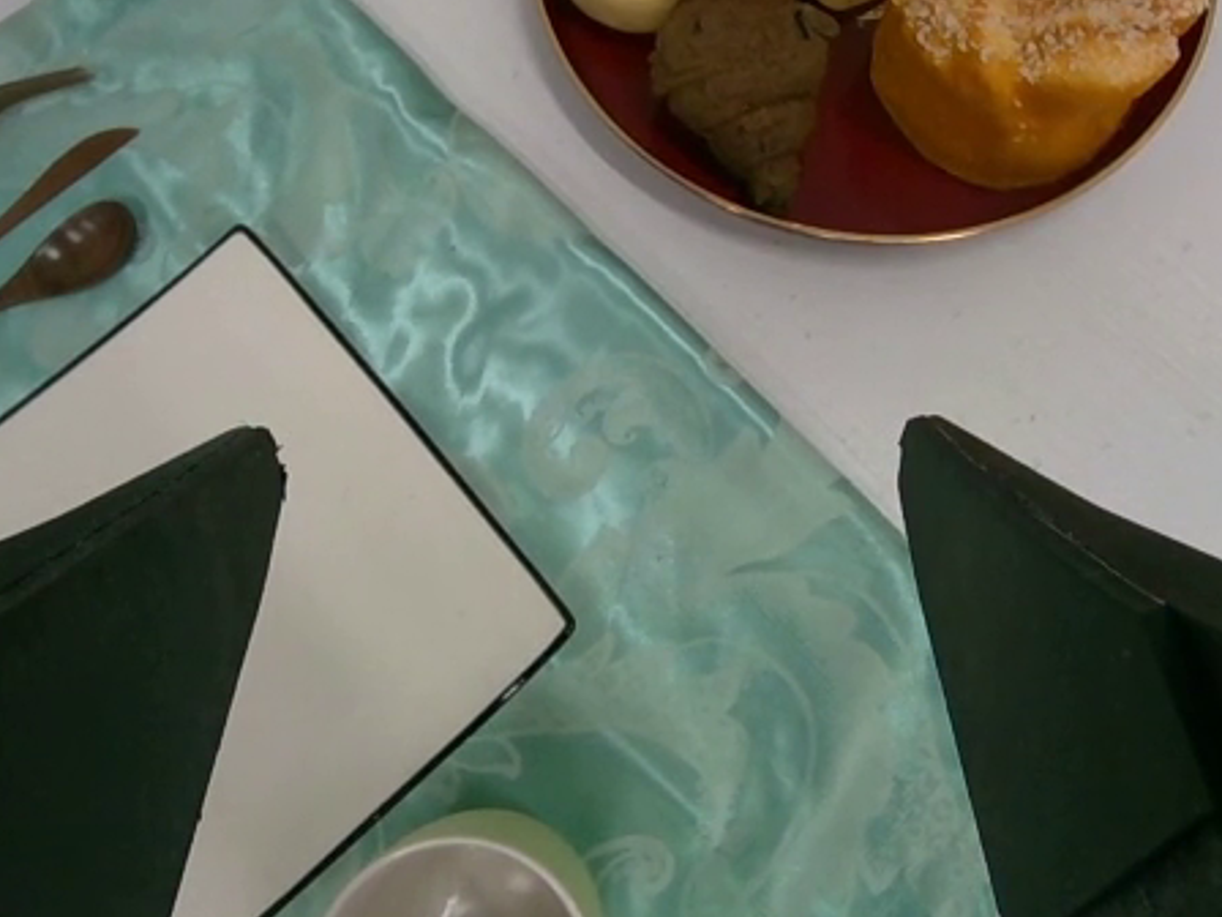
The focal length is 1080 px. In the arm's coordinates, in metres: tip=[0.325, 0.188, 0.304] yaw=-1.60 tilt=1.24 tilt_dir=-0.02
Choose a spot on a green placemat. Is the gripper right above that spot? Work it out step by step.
Green placemat: pixel (737, 738)
Going straight down, the gripper lands at: (620, 618)
Gap right in the picture ~ 0.043 m
Gap up in the picture ~ -0.042 m
Picture right, in the arm's axes = (cos(yaw), sin(yaw)) = (cos(-1.60), sin(-1.60)) = (-0.029, -1.000)
Picture up, in the arm's axes = (-sin(yaw), cos(yaw)) = (1.000, -0.029)
Move = gap right * picture right + gap up * picture up = 0.043 * (-0.029, -1.000) + (-0.042) * (1.000, -0.029) = (-0.043, -0.042) m
New position = tip + move = (0.325, 0.188) + (-0.043, -0.042) = (0.282, 0.146) m
Length of the move = sqrt((-0.043)**2 + (-0.042)**2) = 0.060 m
Lined up (within 0.02 m)? 0.060 >= 0.02, so no
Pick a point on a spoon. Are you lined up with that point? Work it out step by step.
Spoon: pixel (88, 246)
Going straight down, the gripper lands at: (620, 618)
Gap right in the picture ~ -0.219 m
Gap up in the picture ~ 0.149 m
Picture right, in the arm's axes = (cos(yaw), sin(yaw)) = (cos(-1.60), sin(-1.60)) = (-0.029, -1.000)
Picture up, in the arm's axes = (-sin(yaw), cos(yaw)) = (1.000, -0.029)
Move = gap right * picture right + gap up * picture up = -0.219 * (-0.029, -1.000) + 0.149 * (1.000, -0.029) = (0.155, 0.215) m
New position = tip + move = (0.325, 0.188) + (0.155, 0.215) = (0.480, 0.403) m
Length of the move = sqrt(0.155**2 + 0.215**2) = 0.265 m
Lined up (within 0.02 m)? 0.265 >= 0.02, so no
